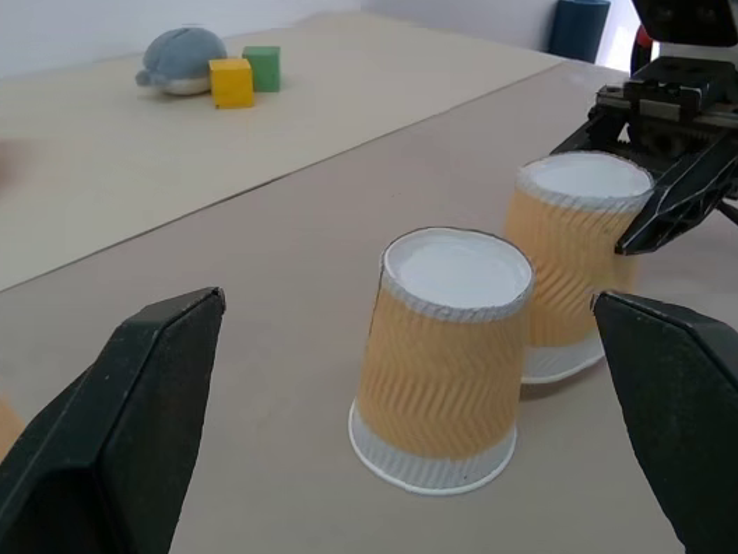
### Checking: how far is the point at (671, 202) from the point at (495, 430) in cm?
Around 12.2 centimetres.

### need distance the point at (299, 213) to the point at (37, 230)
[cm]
Around 17.6 centimetres.

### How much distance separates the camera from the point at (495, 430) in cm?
Around 21.3 centimetres.

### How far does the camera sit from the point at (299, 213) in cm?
Around 39.1 centimetres.

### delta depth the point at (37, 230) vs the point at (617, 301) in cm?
Around 26.3 centimetres.

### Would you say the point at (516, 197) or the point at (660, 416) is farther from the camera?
The point at (516, 197).

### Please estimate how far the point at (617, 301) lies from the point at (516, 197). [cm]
Around 15.1 centimetres.

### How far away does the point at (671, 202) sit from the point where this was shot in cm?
Around 23.2 centimetres.

